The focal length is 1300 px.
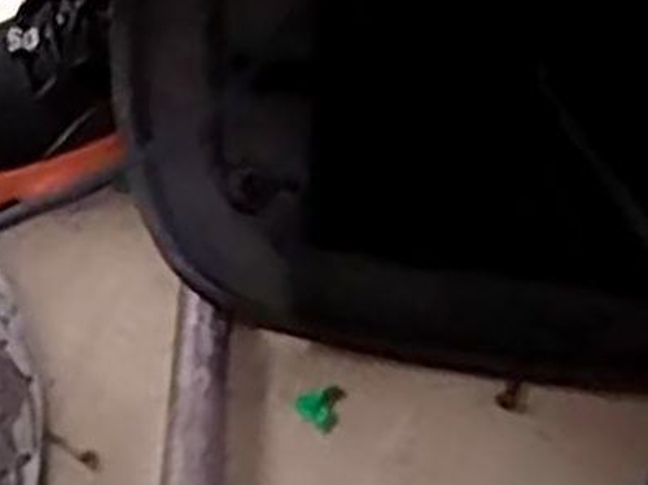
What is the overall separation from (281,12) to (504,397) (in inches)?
7.62

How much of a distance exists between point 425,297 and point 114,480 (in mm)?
151

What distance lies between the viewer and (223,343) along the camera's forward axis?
576 millimetres

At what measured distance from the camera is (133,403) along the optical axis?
56.3 cm

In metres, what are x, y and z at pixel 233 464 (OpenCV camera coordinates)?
(-0.037, 0.091, 0.538)

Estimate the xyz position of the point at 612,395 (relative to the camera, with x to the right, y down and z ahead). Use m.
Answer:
(0.121, 0.064, 0.561)

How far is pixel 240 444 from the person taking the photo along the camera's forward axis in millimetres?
546

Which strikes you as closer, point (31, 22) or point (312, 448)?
point (312, 448)

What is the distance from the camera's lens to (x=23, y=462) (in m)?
0.495

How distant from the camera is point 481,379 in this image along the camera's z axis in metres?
0.571

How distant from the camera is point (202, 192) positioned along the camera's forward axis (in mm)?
539

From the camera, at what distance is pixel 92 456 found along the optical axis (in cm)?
54.9

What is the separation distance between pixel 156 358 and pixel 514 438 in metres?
0.158

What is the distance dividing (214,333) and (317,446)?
66mm

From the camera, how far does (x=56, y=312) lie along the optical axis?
23.75 inches

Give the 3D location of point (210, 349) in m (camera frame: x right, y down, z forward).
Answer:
(-0.049, 0.046, 0.557)

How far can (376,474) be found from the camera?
0.541 m

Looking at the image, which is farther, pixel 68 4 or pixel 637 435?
pixel 68 4

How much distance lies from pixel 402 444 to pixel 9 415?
16.3 centimetres

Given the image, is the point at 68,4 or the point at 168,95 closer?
the point at 168,95
